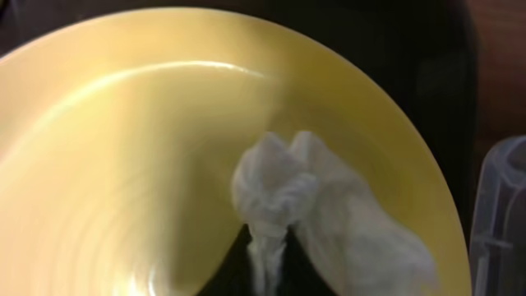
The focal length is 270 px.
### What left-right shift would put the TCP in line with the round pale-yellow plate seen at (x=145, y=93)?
42 millimeters left

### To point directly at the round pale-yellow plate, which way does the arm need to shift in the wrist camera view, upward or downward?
up

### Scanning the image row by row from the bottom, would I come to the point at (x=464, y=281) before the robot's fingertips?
yes

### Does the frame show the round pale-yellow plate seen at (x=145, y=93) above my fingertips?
yes

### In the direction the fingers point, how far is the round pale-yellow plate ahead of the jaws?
24 millimeters

